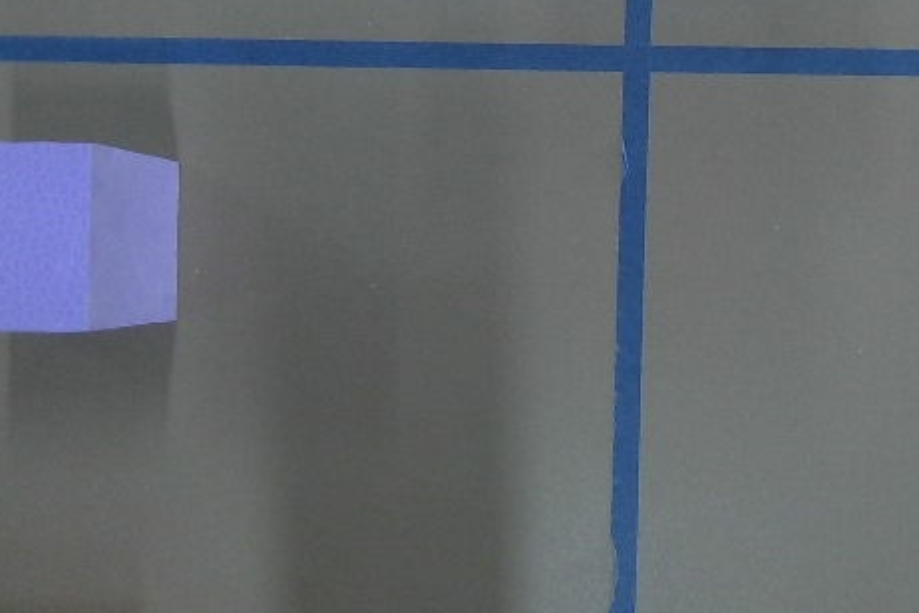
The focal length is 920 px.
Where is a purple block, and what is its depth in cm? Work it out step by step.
Pixel: (54, 231)
Edges: (56, 332), (59, 145)
Size in pixels = sqrt((59 - 56)**2 + (332 - 145)**2) = 187 px
True size ~ 6.0 cm
Distance from the camera = focal length * true size / size in pixels = 920 * 6.0 / 187 = 29.5 cm
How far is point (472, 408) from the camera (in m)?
0.35
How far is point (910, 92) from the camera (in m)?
0.35
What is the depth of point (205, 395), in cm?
35.1
